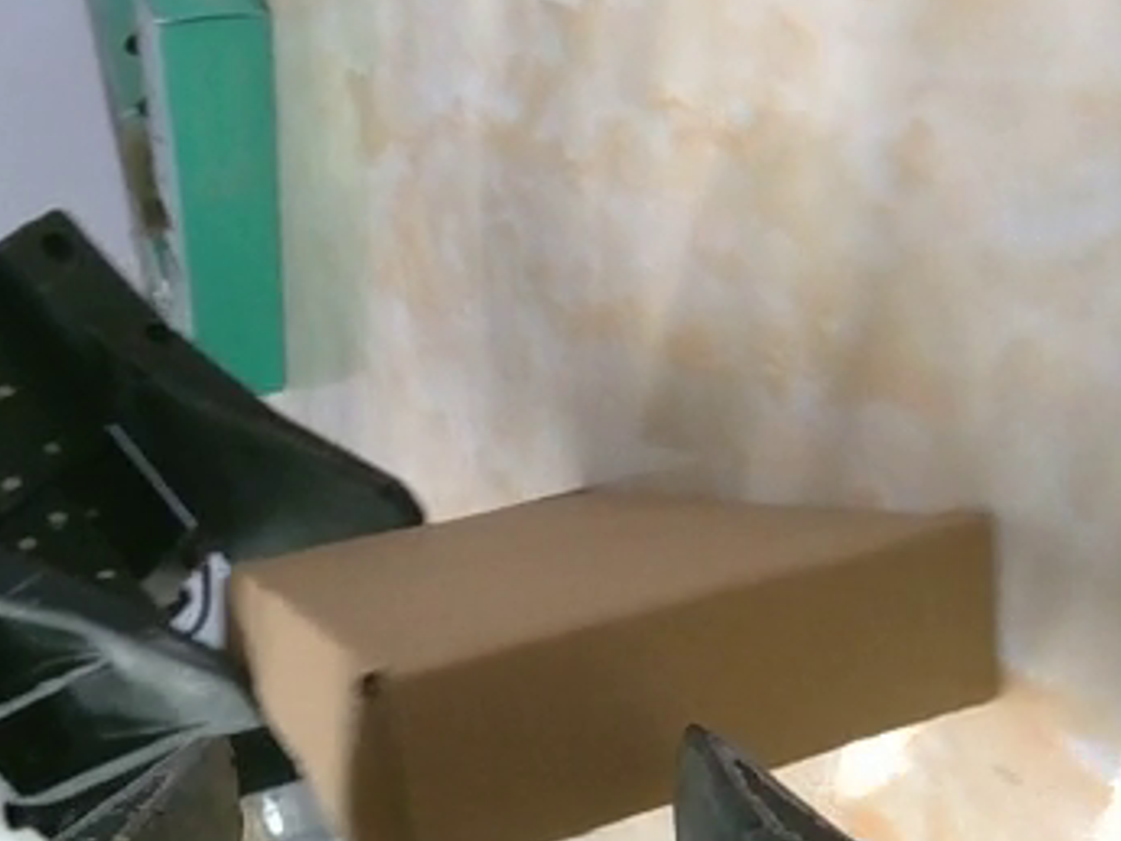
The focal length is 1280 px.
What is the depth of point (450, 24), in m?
0.295
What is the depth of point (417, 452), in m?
0.413
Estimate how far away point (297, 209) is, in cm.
48.7
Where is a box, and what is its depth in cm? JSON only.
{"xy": [206, 34], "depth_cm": 44.9}
